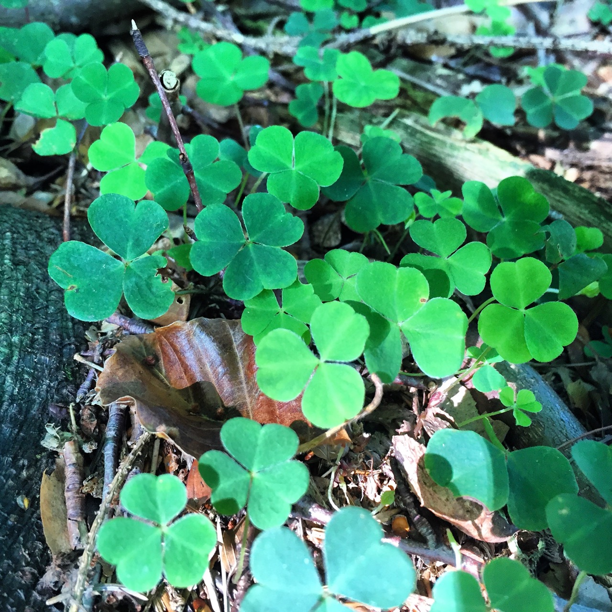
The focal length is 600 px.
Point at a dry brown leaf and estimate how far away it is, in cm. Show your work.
Pixel: (191, 382)
Endpoints: (105, 366), (300, 401)
Apparent span = √((300 - 105)² + (401 - 366)²) = 198 px
Real span ≈ 6.2 cm
Distance = focal length × real span / apparent span = 600 × 6.2 / 198 = 18.8 cm
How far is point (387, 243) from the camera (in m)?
0.255
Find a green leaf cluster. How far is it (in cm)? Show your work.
Pixel: (109, 271)
Endpoints: (86, 319), (145, 201)
Apparent span = √((145 - 86)² + (319 - 201)²) = 132 px
Real span ≈ 4.1 cm
Distance = focal length × real span / apparent span = 600 × 4.1 / 132 = 18.6 cm
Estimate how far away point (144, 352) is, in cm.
18.9
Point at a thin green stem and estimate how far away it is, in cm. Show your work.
Pixel: (242, 550)
Endpoints: (236, 584), (248, 512)
Apparent span = √((248 - 236)² + (584 - 512)²) = 73 px
Real span ≈ 1.9 cm
Distance = focal length × real span / apparent span = 600 × 1.9 / 73 = 15.6 cm
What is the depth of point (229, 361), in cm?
19.2
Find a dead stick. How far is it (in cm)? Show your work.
Pixel: (168, 111)
Endpoints: (131, 21), (203, 209)
Apparent span = √((203 - 131)² + (209 - 21)²) = 201 px
Real span ≈ 6.3 cm
Distance = focal length × real span / apparent span = 600 × 6.3 / 201 = 18.8 cm
